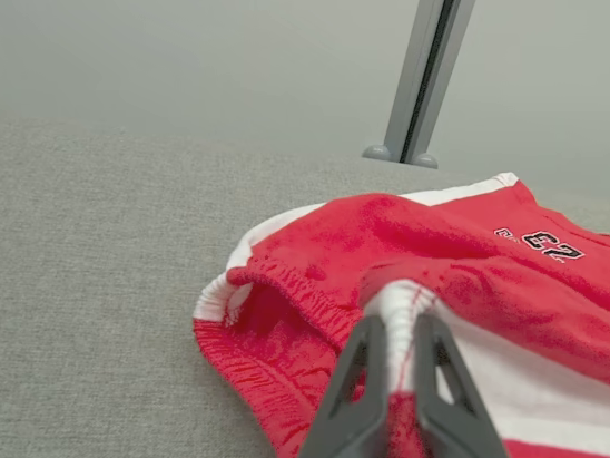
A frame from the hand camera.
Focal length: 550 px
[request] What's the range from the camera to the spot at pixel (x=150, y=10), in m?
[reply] 0.698 meters
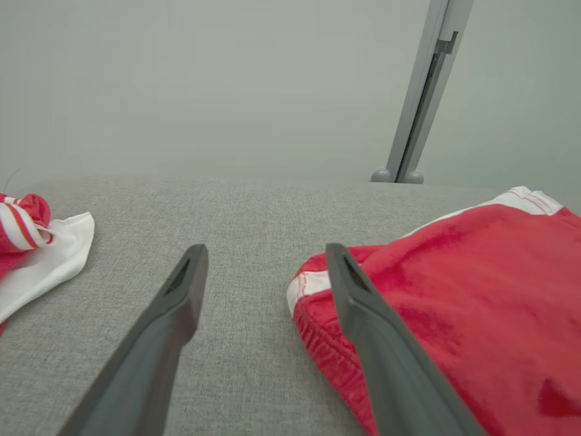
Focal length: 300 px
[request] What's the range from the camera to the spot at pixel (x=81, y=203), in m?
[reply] 0.278 meters
